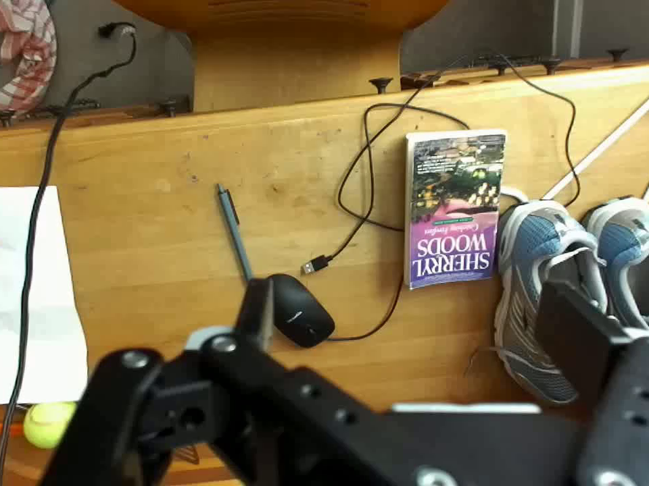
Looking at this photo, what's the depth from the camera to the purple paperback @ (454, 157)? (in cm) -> 51.4 centimeters.
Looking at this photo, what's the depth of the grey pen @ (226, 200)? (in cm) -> 55.3 centimeters.
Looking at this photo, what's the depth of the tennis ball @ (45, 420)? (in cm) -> 59.9 centimeters.
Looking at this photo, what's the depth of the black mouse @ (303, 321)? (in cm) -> 58.7 centimeters.
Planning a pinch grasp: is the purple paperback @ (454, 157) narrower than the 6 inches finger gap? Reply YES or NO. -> YES.
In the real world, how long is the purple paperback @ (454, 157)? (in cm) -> 17.0 centimeters.
